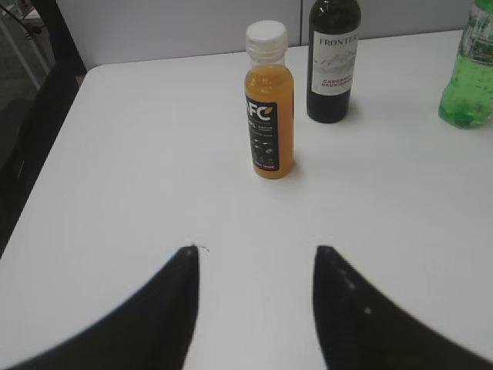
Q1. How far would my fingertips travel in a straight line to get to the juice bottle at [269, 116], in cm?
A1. Around 29.6 cm to the juice bottle at [269, 116].

